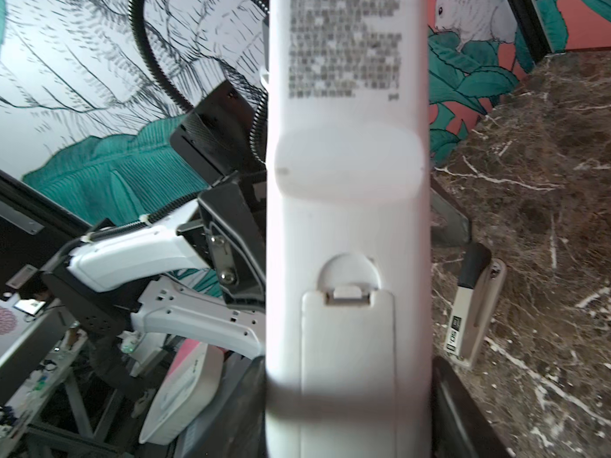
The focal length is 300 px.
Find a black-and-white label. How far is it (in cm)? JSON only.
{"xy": [345, 56], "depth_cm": 8.1}
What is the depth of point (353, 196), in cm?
8.1
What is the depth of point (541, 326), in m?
0.356
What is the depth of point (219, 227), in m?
0.144
